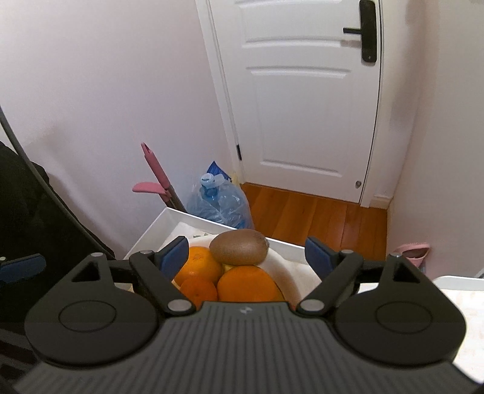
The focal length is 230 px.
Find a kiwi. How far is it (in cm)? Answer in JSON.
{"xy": [244, 246], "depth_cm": 21.8}
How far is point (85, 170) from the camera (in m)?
0.585
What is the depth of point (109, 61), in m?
0.557
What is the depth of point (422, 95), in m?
0.658
